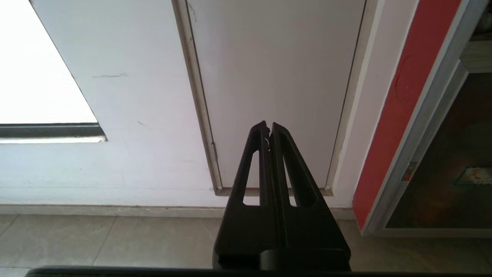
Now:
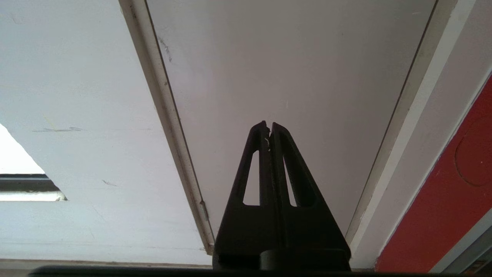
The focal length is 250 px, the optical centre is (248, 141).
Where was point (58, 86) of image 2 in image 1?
[116, 39]
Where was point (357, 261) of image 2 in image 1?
[338, 199]
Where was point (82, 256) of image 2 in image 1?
[111, 201]
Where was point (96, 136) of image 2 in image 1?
[138, 81]
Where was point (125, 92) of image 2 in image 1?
[163, 44]
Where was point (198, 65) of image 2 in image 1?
[214, 24]
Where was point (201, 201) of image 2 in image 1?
[212, 142]
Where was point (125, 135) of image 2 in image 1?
[160, 80]
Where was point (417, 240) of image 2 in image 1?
[376, 163]
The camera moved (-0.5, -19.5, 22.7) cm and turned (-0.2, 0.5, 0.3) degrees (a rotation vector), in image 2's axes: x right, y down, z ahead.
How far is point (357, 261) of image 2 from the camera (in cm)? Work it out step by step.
Same point in image 1: (338, 199)
Lens distortion: small
With the camera's turn undone = (338, 199) rotated by (0.2, -0.5, -0.3) degrees = (336, 197)
Disparity in y = 197 - 261 = -64 px
Pixels from centre = 197 - 141 = 56 px
Depth = (focal length * move down - pixels from centre * move ahead) / disparity = (250 * (-19.5) - 56 * 22.7) / (-64) = (-4875 - 1271.2) / (-64) = -6146.2 / (-64) = 96.0 cm
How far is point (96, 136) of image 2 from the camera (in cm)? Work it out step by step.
Same point in image 1: (138, 81)
Lens distortion: small
With the camera's turn undone = (138, 81) rotated by (0.2, -0.5, -0.3) degrees = (135, 80)
Disparity in y = 80 - 136 = -56 px
Pixels from centre = 80 - 141 = -61 px
Depth = (focal length * move down - pixels from centre * move ahead) / disparity = (250 * (-19.5) - (-61) * 22.7) / (-56) = (-4875 - (-1384.7)) / (-56) = -3490.3 / (-56) = 62.3 cm
